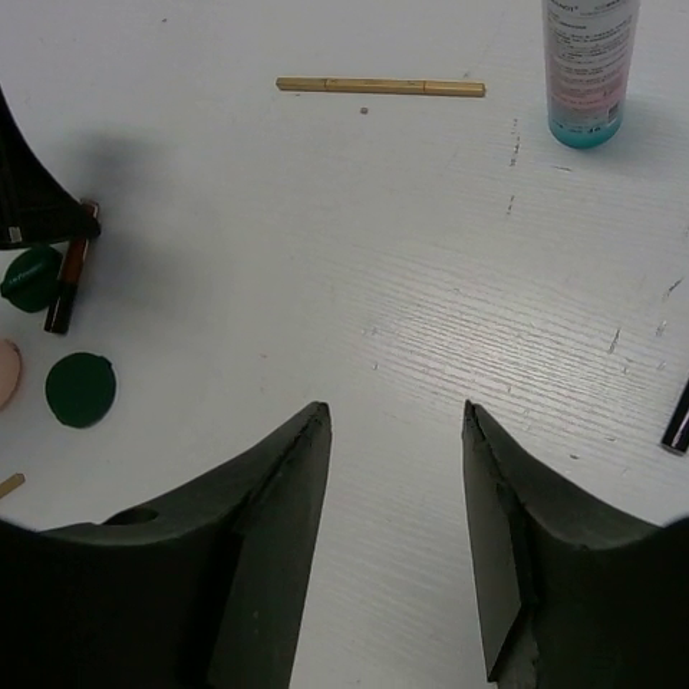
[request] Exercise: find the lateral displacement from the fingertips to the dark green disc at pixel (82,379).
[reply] Left 9 in
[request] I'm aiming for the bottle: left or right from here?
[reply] Right
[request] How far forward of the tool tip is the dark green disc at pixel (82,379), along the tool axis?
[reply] ~6 in
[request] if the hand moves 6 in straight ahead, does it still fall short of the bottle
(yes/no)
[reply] Yes
